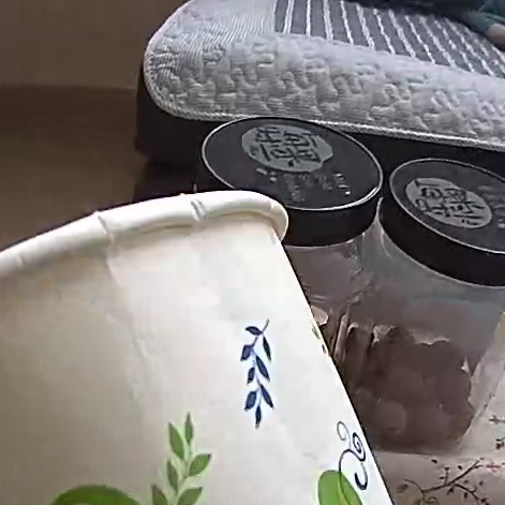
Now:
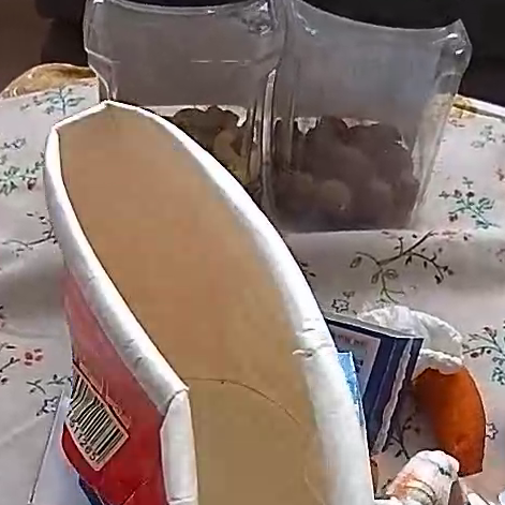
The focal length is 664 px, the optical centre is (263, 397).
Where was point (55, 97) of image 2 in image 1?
hidden
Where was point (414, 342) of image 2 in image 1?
out of view
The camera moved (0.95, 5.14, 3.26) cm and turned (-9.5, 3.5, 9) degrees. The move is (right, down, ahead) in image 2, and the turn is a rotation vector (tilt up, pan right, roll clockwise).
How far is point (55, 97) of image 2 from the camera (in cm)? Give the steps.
Match in image 1: hidden, so can't triangulate
Depth ≈ 42.8 cm
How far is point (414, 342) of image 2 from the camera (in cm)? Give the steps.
Match in image 1: out of view, so can't triangulate
Depth ≈ 27.7 cm
